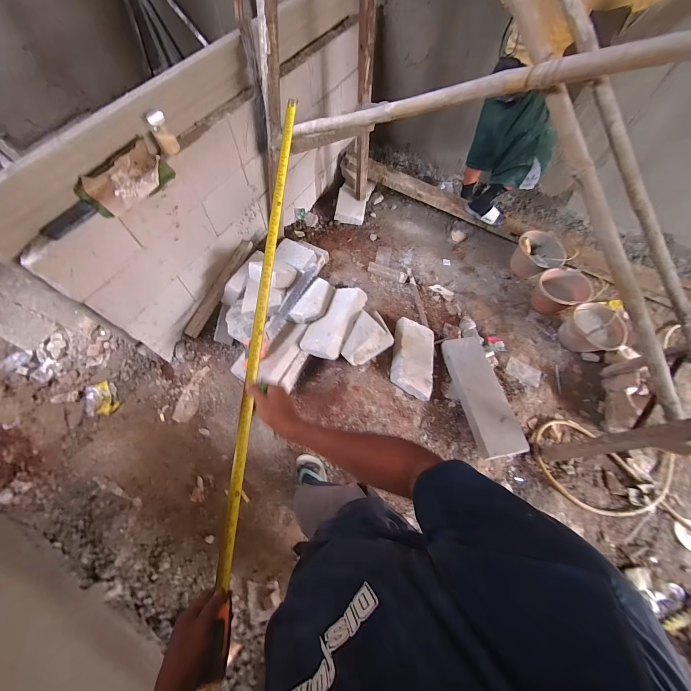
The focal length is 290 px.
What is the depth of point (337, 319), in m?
1.308
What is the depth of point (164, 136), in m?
1.029
